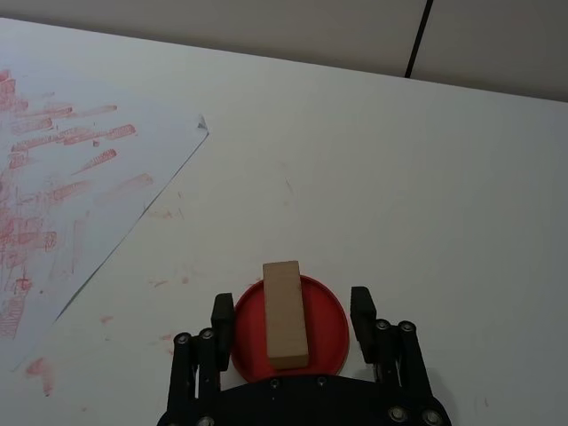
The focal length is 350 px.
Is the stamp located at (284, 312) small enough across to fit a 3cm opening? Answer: yes
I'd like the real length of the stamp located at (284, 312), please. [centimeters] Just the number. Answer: 5.3
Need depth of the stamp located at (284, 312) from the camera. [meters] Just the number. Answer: 0.172
